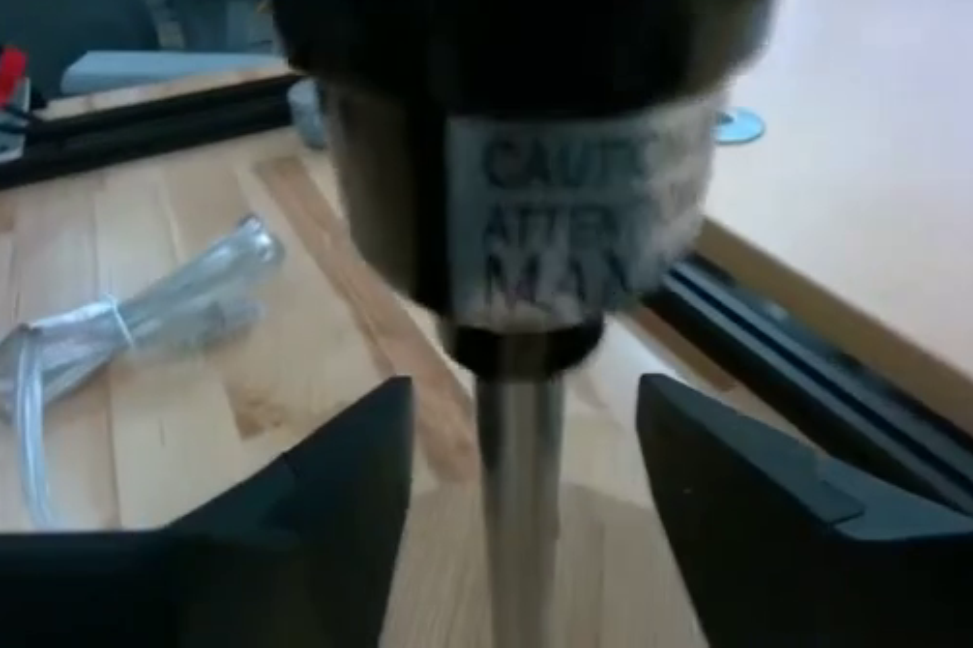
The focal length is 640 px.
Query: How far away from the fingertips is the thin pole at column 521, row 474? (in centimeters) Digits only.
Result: 2.0
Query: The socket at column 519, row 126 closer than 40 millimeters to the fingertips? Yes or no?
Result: no
